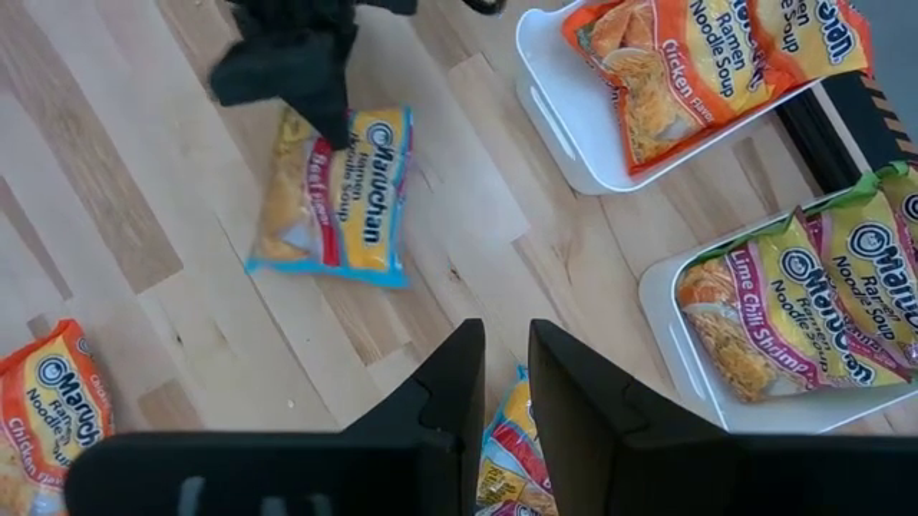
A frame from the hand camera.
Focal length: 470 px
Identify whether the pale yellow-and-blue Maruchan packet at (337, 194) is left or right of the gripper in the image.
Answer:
Left
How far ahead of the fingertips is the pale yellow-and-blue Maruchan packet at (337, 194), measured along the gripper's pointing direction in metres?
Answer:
0.253 m
